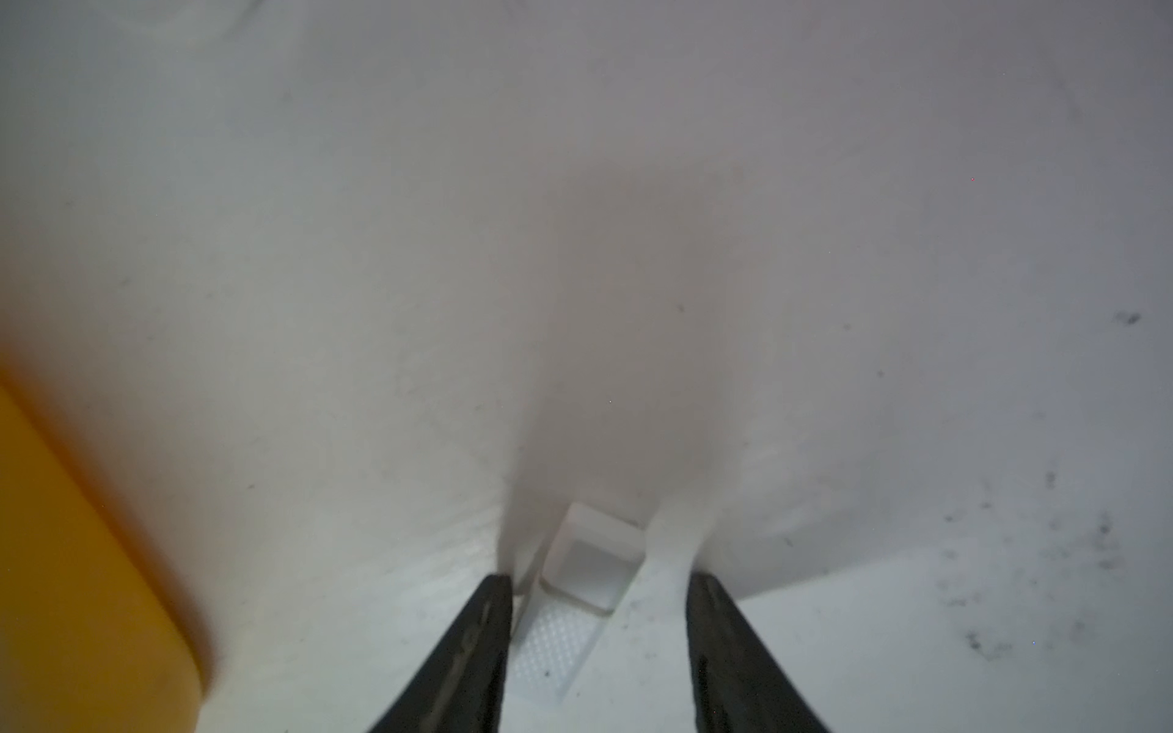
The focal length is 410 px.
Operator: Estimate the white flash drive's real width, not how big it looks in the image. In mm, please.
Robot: 18 millimetres.
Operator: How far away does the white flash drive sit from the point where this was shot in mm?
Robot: 93 millimetres.
